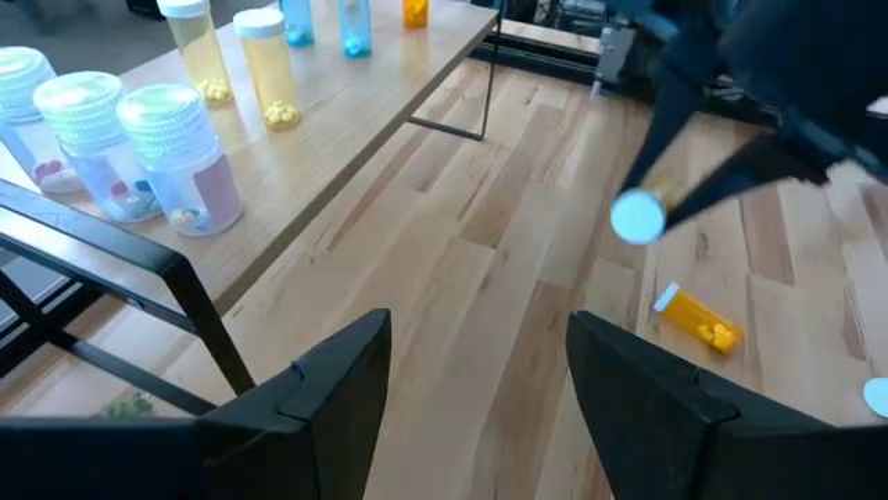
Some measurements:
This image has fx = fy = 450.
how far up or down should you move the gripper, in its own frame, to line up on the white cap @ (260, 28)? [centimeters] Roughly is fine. 9 cm up
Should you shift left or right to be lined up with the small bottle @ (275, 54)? left
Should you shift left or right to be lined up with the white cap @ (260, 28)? left
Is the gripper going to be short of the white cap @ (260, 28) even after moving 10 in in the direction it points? no
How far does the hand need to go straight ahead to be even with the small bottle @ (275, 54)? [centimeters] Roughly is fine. 18 cm
